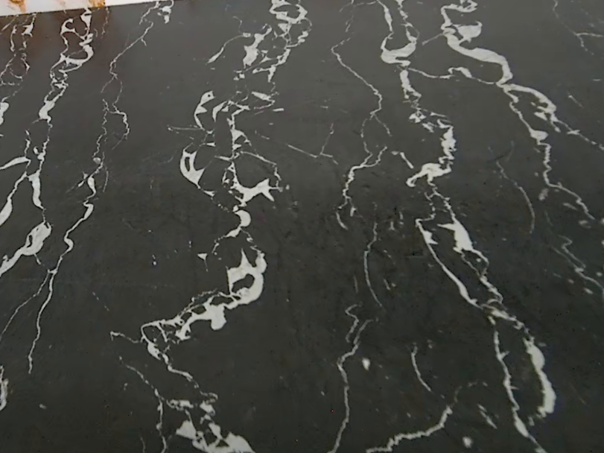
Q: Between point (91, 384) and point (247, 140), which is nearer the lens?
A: Point (91, 384)
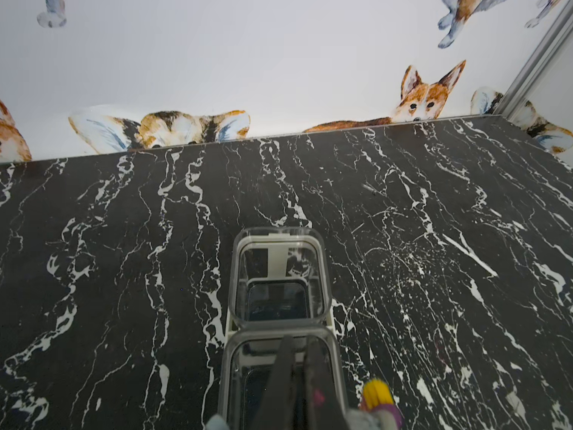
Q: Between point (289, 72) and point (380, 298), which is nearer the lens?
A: Point (380, 298)
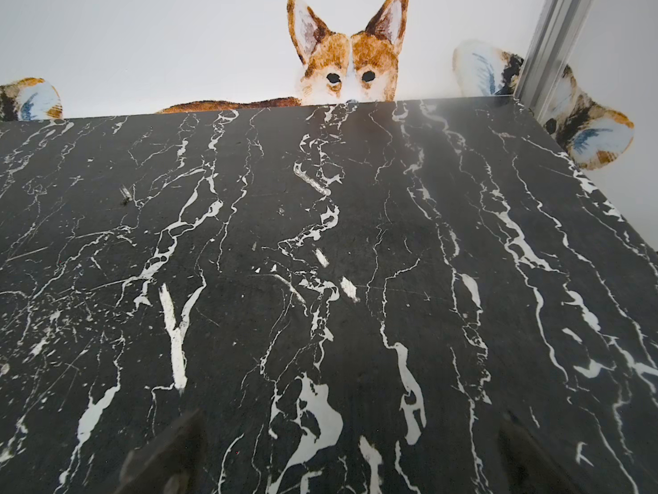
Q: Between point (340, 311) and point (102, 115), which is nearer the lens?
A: Point (340, 311)
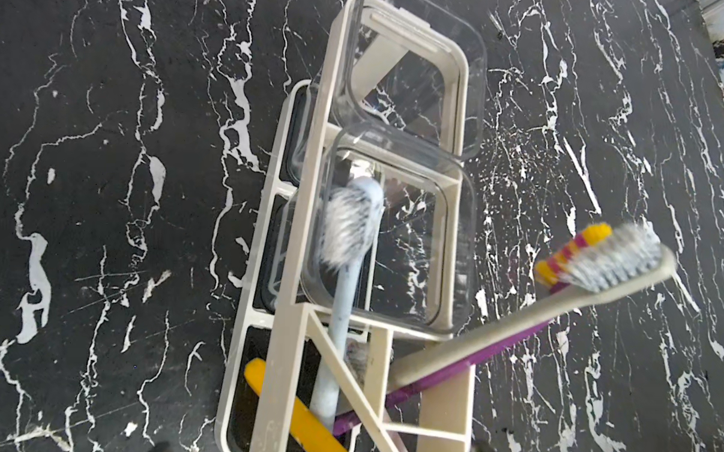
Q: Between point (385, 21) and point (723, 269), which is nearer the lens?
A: Point (385, 21)
